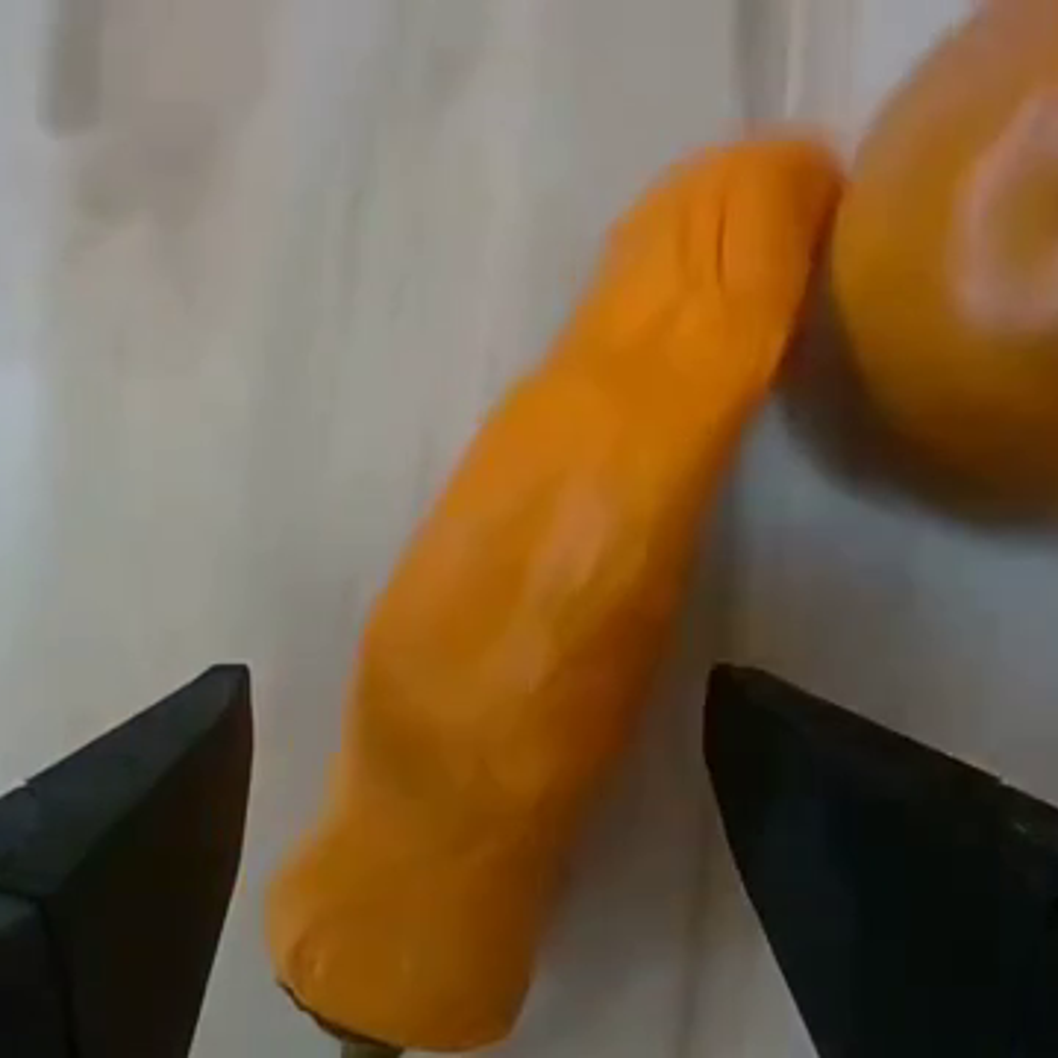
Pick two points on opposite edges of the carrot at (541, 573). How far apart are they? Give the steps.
Actual size ≈ 3.2 cm
Endpoints: (420, 523), (675, 629)
Size in pixels = √((675 - 420)² + (629 - 523)²) = 276 px
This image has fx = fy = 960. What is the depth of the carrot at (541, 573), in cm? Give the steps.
Distance from the camera = focal length × actual size / size in pixels = 960 × 3.2 / 276 = 11.1 cm
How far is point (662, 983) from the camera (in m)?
0.129
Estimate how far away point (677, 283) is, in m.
0.107
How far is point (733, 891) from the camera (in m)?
0.127
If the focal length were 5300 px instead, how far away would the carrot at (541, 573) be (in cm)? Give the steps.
Distance from the camera = focal length × actual size / size in pixels = 5300 × 3.2 / 276 = 61.4 cm
